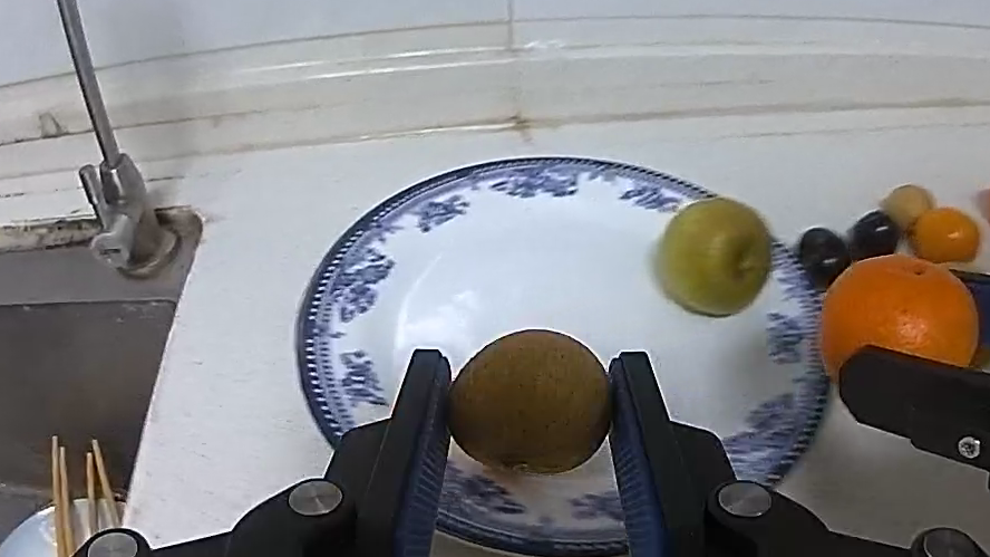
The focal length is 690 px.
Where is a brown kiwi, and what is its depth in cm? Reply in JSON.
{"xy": [532, 402], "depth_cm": 10.8}
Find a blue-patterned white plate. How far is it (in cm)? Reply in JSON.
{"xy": [427, 288], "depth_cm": 29.8}
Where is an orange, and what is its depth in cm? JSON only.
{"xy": [900, 317], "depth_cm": 13.7}
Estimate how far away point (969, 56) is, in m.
0.446
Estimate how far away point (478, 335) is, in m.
0.277
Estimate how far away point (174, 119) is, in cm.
38.2
